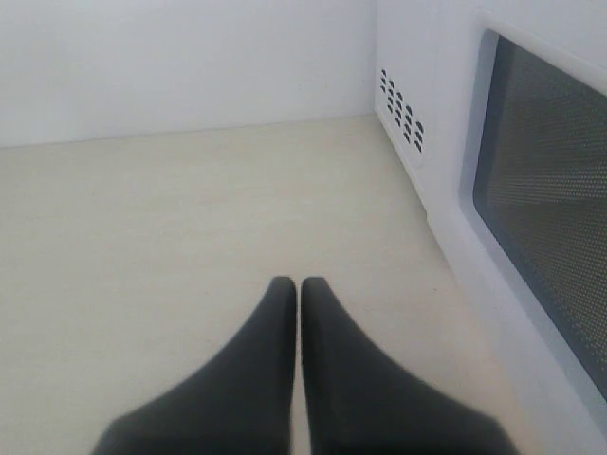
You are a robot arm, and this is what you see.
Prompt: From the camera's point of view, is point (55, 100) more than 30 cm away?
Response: yes

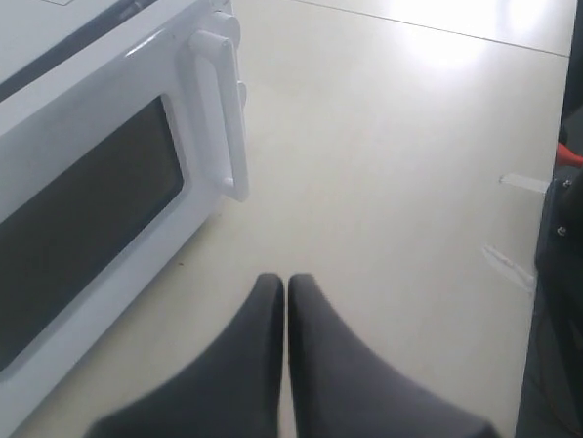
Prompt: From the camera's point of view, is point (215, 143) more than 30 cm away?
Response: yes

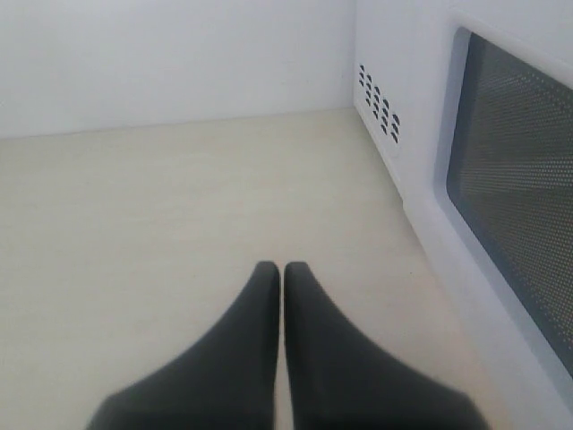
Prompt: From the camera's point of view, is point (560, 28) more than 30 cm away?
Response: no

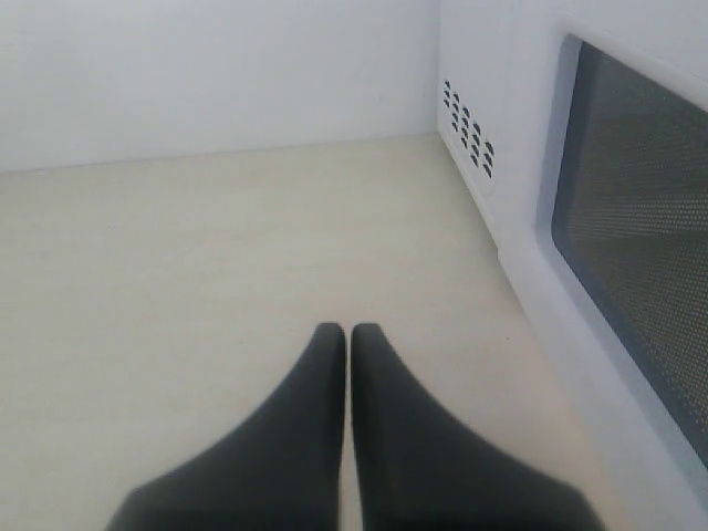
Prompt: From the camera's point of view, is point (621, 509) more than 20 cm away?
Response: yes

